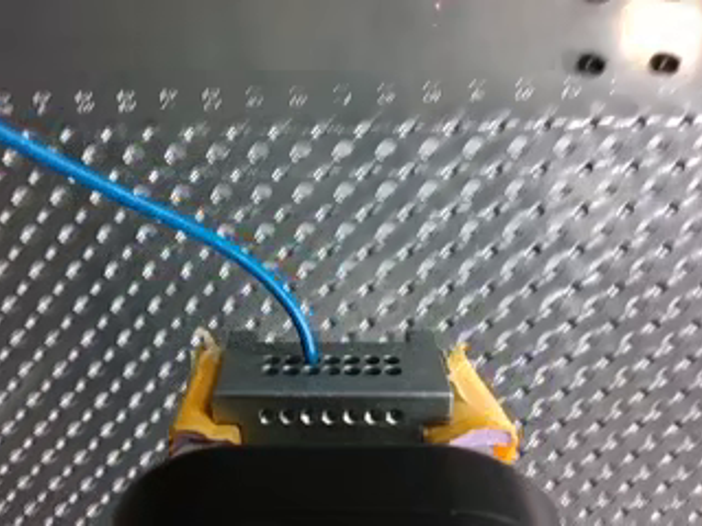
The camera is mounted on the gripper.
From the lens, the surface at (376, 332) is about 342 millimeters away.
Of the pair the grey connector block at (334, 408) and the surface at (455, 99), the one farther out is the surface at (455, 99).
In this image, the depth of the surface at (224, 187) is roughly 316 millimeters.
